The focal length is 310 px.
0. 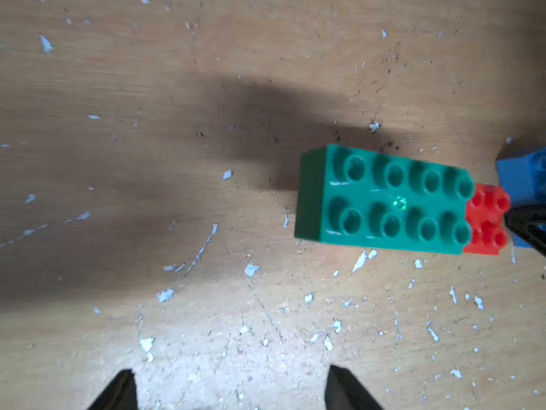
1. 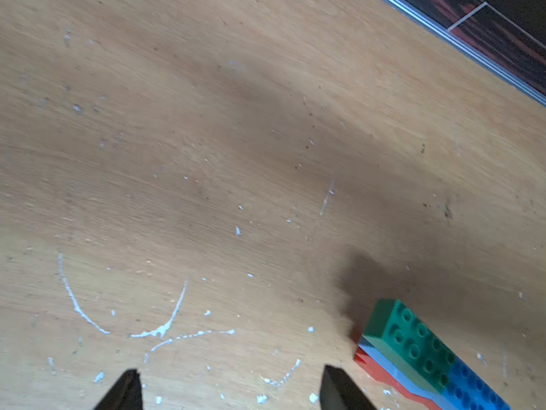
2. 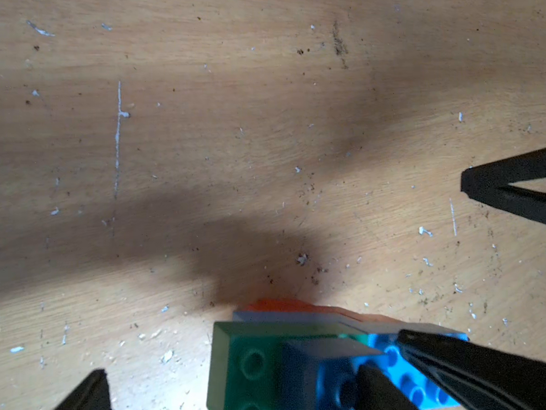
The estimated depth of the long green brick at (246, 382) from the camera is 96 mm.
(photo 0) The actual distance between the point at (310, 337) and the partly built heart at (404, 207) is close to 103 mm.
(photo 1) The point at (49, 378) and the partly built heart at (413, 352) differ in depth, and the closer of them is the point at (49, 378).
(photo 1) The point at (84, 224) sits 215 mm from the camera.
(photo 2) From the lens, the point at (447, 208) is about 294 mm away.
